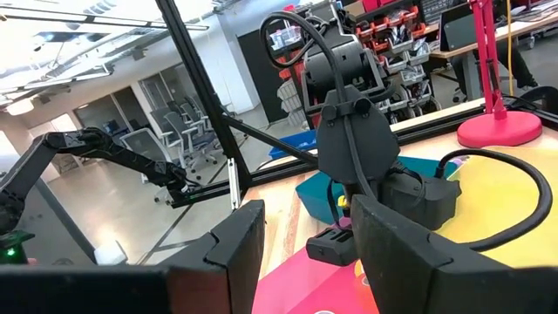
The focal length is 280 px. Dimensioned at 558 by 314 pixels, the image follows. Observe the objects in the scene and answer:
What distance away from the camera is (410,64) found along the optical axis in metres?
2.09

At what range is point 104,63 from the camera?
14.844 feet

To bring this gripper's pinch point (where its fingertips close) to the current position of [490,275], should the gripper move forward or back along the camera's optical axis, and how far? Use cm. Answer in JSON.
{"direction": "back", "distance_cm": 6.6}

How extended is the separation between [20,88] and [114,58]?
139.2 cm

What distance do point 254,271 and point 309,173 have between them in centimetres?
72.7

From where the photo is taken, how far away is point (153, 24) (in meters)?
4.32

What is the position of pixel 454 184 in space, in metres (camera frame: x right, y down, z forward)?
(0.164, 0.025, 0.263)

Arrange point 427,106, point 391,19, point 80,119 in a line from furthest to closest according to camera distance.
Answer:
point 80,119
point 427,106
point 391,19

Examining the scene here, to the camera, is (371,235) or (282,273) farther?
(282,273)

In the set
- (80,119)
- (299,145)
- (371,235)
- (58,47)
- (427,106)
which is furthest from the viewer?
(80,119)

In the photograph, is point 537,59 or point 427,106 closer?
point 427,106

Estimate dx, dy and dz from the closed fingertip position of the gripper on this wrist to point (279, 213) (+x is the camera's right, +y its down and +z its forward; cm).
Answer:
(-1.3, 11.1, 55.3)

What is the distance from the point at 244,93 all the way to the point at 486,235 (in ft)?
17.15

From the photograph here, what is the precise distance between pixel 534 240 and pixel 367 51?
0.33 m

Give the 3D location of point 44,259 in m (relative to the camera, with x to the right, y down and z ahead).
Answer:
(-0.989, 0.424, 1.167)

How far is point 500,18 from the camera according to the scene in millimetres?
2143

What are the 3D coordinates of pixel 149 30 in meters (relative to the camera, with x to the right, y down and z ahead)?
(-2.129, -2.084, 4.537)

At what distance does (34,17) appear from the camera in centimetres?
311.8

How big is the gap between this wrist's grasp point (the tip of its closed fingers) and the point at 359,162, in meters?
0.13

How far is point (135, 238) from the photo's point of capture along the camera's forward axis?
9.411 ft

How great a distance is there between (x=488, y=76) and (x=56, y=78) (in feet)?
18.40

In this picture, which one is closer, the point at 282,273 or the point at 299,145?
the point at 282,273

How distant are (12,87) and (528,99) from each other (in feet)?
18.93

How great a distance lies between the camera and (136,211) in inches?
140.38

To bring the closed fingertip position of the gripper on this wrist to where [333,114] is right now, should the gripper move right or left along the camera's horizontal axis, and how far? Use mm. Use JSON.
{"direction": "right", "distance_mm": 32}

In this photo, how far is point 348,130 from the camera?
0.737ft

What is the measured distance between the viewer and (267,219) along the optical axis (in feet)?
2.16
